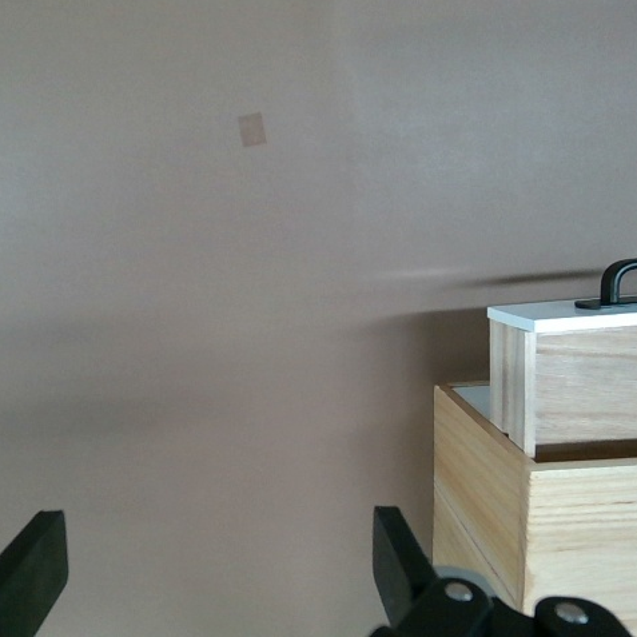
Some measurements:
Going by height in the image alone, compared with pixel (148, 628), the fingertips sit higher.
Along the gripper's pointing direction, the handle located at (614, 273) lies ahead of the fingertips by 229 mm.
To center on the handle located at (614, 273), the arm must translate right.
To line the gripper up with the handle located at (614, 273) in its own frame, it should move 280 mm to the right and 79 mm up.
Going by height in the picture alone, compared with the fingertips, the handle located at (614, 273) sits higher.
